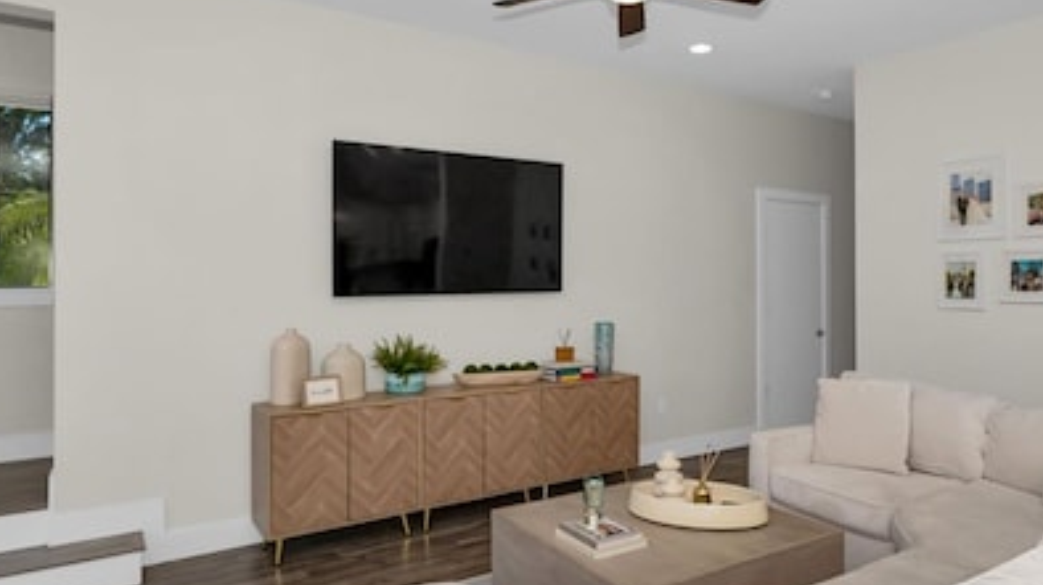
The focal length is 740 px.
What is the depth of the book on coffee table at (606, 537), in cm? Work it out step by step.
Edges: (565, 540), (643, 533)
Physical size ≈ 25.5 cm
Size in pixels = √((643 − 565)² + (540 − 533)²) = 78 px
Depth = focal length × physical size ÷ size in pixels = 740 × 25.5 ÷ 78 = 241.9 cm
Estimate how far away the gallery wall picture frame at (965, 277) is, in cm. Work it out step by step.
Edges: (963, 251), (963, 308)
Physical size ≈ 35.0 cm
Size in pixels = 308 − 251 = 57 px
Depth = focal length × physical size ÷ size in pixels = 740 × 35.0 ÷ 57 = 454.4 cm
